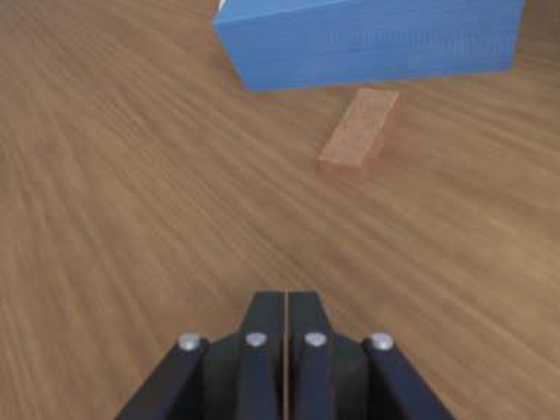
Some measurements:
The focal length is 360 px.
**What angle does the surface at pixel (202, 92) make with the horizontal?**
About 0 degrees

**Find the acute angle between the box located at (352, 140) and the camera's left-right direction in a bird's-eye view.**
About 59 degrees

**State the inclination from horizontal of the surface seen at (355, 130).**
About 0 degrees

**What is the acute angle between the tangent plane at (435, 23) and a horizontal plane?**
About 90 degrees

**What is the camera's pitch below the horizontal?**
About 52 degrees

